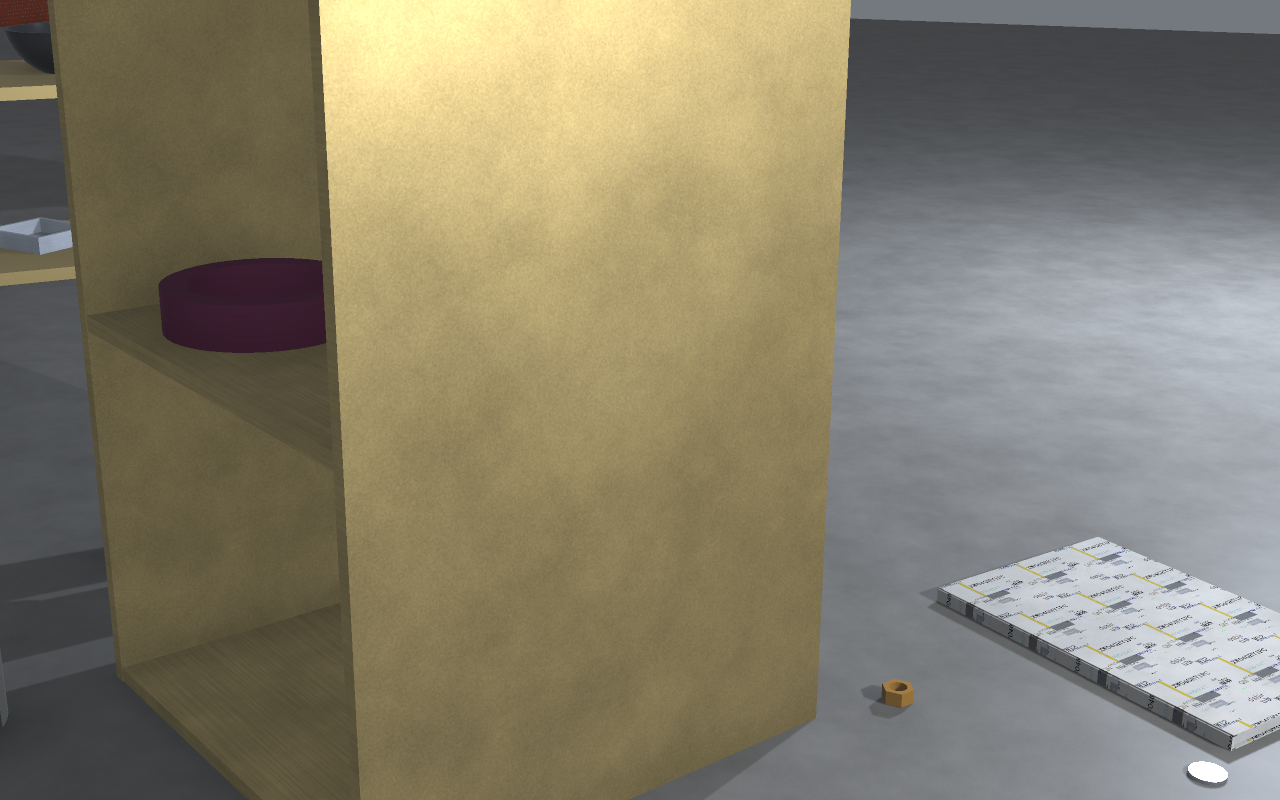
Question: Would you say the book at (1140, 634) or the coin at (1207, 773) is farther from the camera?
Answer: the book

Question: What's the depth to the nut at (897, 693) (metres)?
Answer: about 0.902 m

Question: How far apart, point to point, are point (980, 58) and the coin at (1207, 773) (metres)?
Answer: about 3.407 m

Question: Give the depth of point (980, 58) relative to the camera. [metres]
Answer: about 4.031 m

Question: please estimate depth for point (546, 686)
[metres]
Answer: about 0.757 m

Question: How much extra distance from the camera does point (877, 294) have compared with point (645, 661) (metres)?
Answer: about 0.988 m

